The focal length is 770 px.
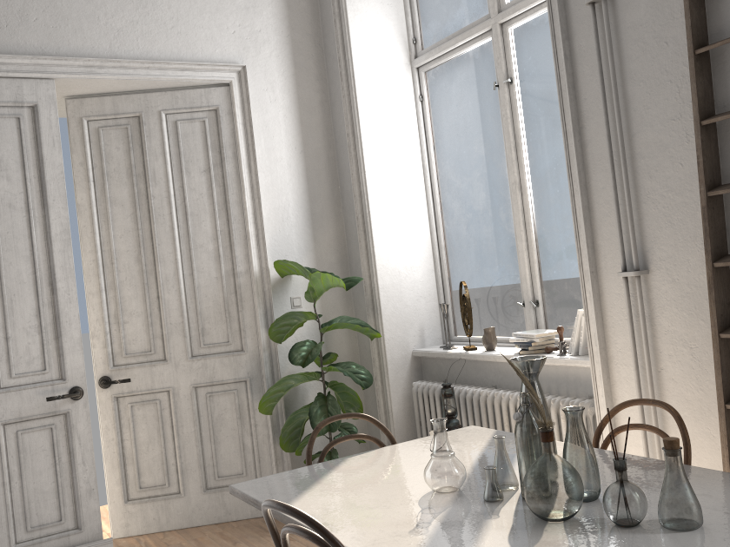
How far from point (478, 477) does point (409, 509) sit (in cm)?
35

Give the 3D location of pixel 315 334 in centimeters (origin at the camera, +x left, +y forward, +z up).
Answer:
(33, 519, -41)

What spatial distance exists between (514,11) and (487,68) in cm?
41

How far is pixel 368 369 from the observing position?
526cm

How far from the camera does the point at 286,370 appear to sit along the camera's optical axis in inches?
200

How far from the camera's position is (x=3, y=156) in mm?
4340

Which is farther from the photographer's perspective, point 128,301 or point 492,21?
point 128,301

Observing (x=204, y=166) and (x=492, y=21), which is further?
(x=204, y=166)

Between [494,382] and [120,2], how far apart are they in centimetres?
322

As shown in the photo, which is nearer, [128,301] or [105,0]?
[105,0]

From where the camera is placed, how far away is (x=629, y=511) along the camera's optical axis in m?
1.89

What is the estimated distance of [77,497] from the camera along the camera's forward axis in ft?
14.5

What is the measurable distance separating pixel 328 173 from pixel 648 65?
105 inches

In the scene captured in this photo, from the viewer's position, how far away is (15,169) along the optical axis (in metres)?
4.37

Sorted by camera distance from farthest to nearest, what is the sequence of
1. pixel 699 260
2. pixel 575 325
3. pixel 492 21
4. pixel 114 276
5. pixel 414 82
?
pixel 414 82 → pixel 114 276 → pixel 492 21 → pixel 575 325 → pixel 699 260

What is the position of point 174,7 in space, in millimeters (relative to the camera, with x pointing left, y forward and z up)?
(1205, 4838, 1682)

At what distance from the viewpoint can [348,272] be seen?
5347 mm

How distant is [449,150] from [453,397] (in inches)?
68.7

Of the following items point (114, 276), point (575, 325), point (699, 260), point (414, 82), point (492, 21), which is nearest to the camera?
point (699, 260)

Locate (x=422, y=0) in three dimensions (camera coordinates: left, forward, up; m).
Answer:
(-0.39, 5.16, 1.84)

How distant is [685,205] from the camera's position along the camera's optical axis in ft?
9.74

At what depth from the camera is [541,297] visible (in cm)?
444

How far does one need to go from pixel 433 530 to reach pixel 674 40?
2.07 meters
